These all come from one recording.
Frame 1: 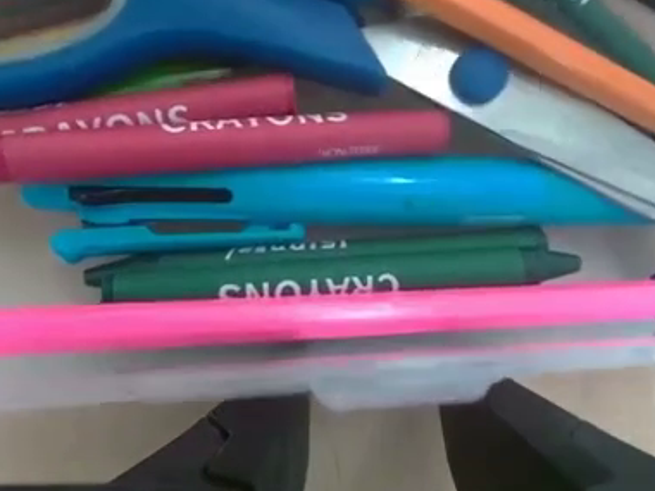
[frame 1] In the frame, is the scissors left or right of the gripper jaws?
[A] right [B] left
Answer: B
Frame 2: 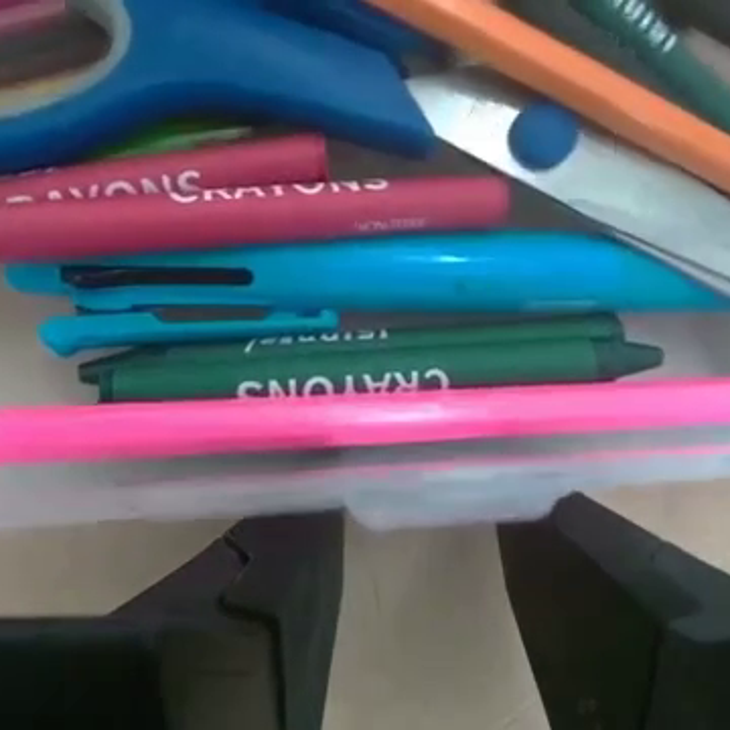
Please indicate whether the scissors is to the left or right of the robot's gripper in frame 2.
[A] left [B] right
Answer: A
